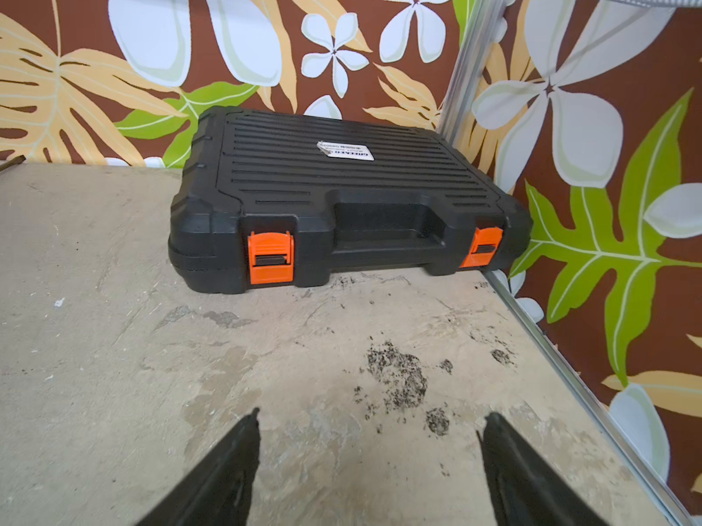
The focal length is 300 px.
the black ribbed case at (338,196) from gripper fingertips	22.1 centimetres
